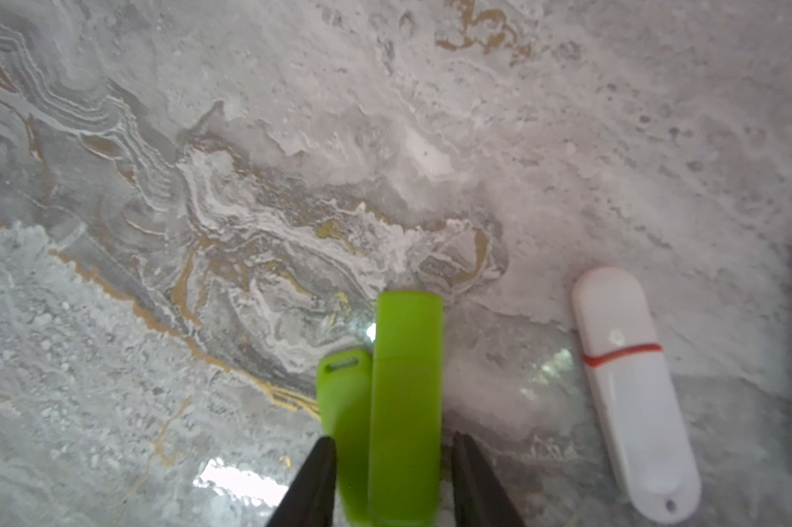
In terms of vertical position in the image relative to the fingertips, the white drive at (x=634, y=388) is further up.
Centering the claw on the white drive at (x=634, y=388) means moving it 5.9 cm right and 2.1 cm up.
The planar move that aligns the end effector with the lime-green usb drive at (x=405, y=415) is 0.3 cm right and 1.3 cm up.
